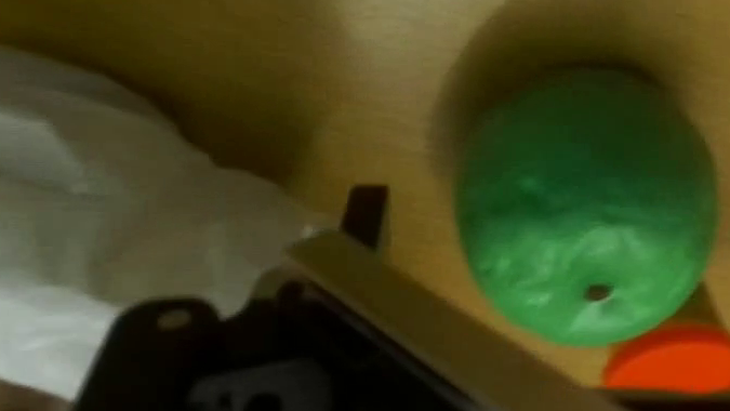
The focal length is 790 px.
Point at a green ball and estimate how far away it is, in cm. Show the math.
Pixel: (587, 211)
Edge pixels: (527, 91), (651, 327)
Size in pixels = √((651 − 527)² + (327 − 91)²) = 267 px
True size ≈ 7.5 cm
Distance from the camera = focal length × true size ÷ size in pixels = 790 × 7.5 ÷ 267 = 22.2 cm
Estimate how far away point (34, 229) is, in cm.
18.0
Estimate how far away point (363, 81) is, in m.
0.256
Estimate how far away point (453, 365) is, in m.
0.087
